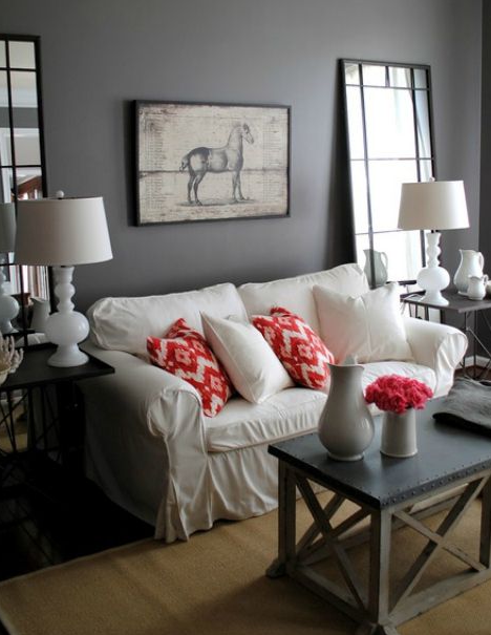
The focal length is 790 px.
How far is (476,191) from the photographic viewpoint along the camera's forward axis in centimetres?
544

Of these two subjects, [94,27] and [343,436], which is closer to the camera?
[343,436]

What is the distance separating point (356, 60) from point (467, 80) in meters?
1.01

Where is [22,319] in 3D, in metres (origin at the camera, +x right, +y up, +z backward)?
(-1.04, -0.01, -3.71)

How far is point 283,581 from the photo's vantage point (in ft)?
9.51

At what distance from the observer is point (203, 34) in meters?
4.12

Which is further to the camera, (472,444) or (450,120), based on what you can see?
(450,120)

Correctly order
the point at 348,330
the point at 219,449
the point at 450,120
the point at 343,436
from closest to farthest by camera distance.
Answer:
the point at 343,436
the point at 219,449
the point at 348,330
the point at 450,120

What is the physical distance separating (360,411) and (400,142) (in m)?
2.72

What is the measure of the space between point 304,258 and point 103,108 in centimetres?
149

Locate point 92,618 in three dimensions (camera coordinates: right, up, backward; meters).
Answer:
(-0.51, -1.01, -2.69)

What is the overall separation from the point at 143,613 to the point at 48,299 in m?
1.61

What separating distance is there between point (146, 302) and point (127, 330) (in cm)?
18

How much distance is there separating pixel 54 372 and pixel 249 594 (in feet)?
3.89

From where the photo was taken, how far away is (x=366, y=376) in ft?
12.6

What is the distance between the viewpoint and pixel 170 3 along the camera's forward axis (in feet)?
13.1

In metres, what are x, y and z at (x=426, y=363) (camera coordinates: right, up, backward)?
(0.95, -0.24, -4.14)

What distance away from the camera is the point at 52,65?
368 centimetres

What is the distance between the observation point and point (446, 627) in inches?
103

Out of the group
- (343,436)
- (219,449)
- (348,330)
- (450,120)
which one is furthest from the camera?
(450,120)

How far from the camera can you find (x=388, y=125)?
191 inches

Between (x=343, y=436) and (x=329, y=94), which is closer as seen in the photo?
(x=343, y=436)

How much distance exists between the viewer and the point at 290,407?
3487mm
